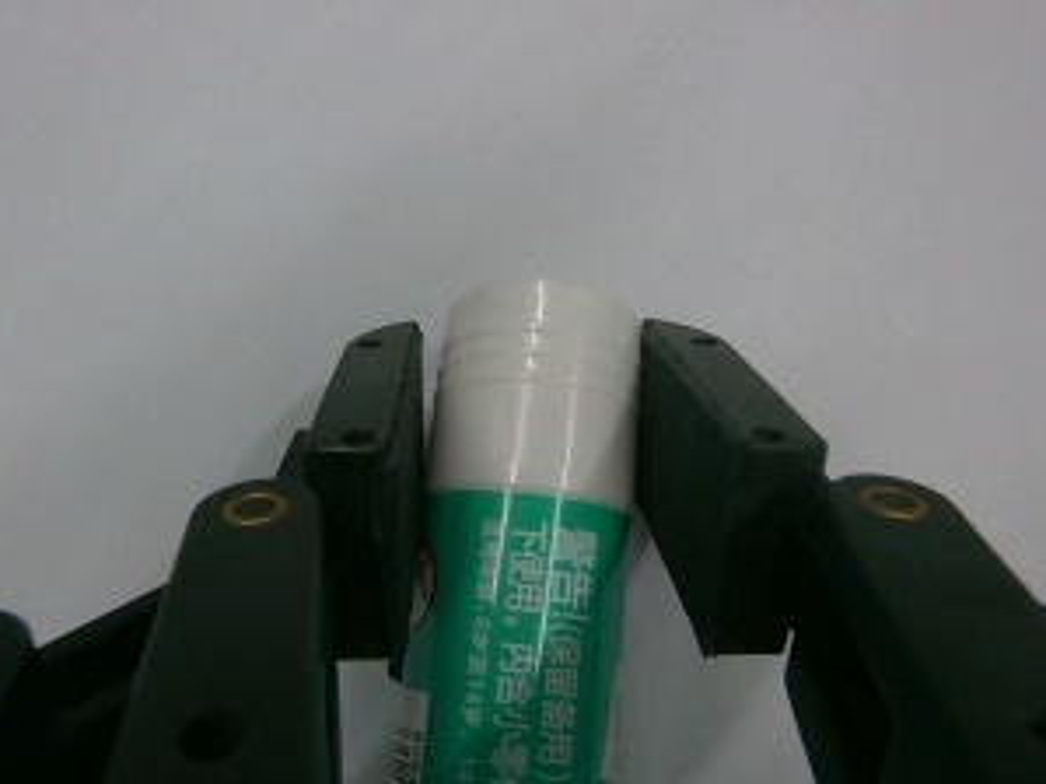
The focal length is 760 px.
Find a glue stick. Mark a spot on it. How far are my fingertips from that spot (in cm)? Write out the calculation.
Where the fingertips would meet: pixel (512, 387), depth: about 10.8 cm
Glue stick: pixel (502, 754), depth: about 6.8 cm
Ahead = object depth - fingertip depth = 6.8 - 10.8 = -4.0 cm
Right of the fingertips: about -0.3 cm
Down from the fingertips: about 3.5 cm
Distance = sqrt(ahead^2 + right^2 + down^2) = sqrt((-4.0)^2 + (-0.3)^2 + 3.5^2) = 5.3 cm
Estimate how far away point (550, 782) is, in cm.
6.8
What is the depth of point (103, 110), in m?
0.129
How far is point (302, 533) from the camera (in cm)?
6.6
